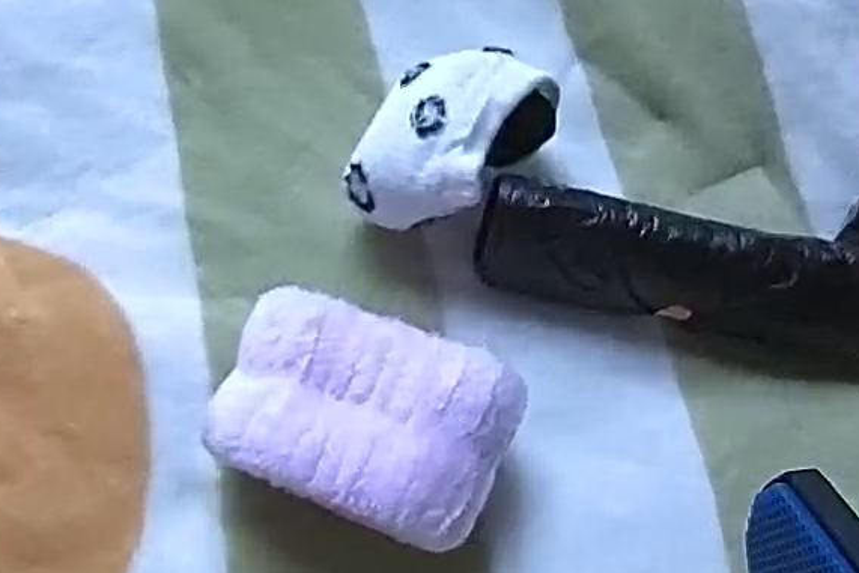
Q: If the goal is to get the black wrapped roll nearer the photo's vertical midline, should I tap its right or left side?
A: Right
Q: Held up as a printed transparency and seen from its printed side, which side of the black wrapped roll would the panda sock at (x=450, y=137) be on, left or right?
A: Left
